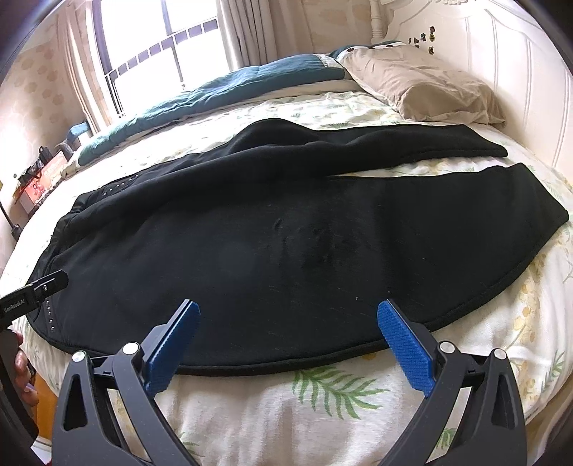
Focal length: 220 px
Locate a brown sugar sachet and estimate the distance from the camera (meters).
no brown sugar sachet in view

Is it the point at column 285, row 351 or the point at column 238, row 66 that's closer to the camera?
the point at column 285, row 351

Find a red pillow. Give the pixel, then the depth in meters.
can't see any red pillow

